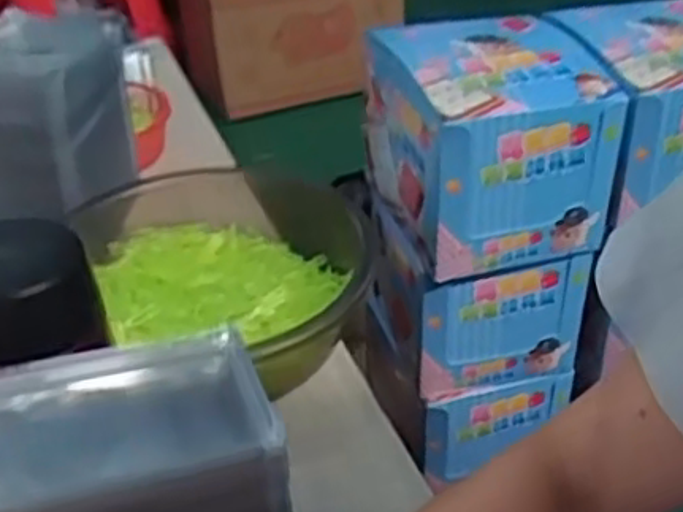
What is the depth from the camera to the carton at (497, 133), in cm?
71.7
